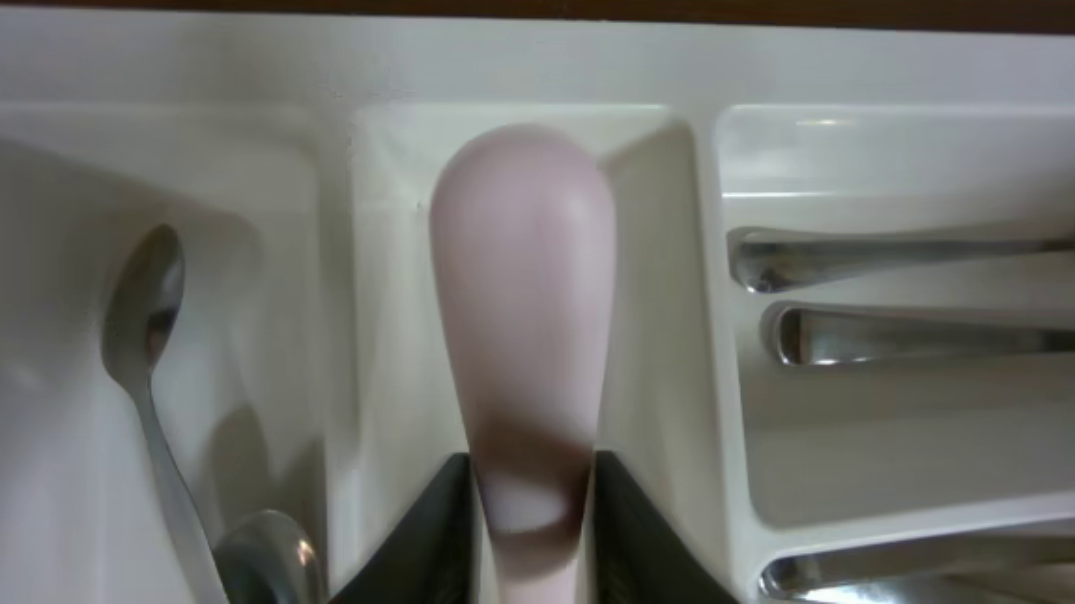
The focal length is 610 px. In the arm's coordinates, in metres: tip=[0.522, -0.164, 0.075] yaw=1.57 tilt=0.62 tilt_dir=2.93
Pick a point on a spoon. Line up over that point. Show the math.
Spoon: at (780, 258)
Spot straight below the gripper: (532, 484)
Error right in the picture ~ 0.087 m
Error up in the picture ~ 0.051 m
Picture right, in the arm's axes = (cos(yaw), sin(yaw)) = (cos(1.57), sin(1.57)) = (0.001, 1.000)
Picture up, in the arm's axes = (-sin(yaw), cos(yaw)) = (-1.000, 0.001)
Move = error right * picture right + error up * picture up = 0.087 * (0.001, 1.000) + 0.051 * (-1.000, 0.001) = (-0.051, 0.087) m
Target = tip + move = (0.522, -0.164) + (-0.051, 0.087) = (0.471, -0.077) m
Distance to move = sqrt((-0.051)**2 + 0.087**2) = 0.101 m
Lined up before moving (within 0.02 m)? 0.101 >= 0.02, so no
